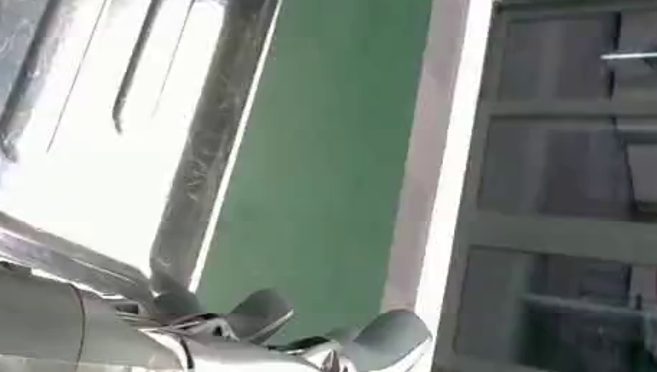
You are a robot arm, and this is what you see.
Camera distance of the point at [143, 234]? Answer in metres. Number only.
=> 0.26
Measured from the camera, is the point at [283, 253] farther than the point at [551, 56]? (Y/N)
=> N.
Compute the norm of the vector from the point at [551, 56] to the point at [283, 253]. Answer in metres. Number only.
=> 2.70
If I drew a straight line from the point at [143, 234] to the point at [469, 13], how long would it be? Answer in metres. Number only.
=> 2.89
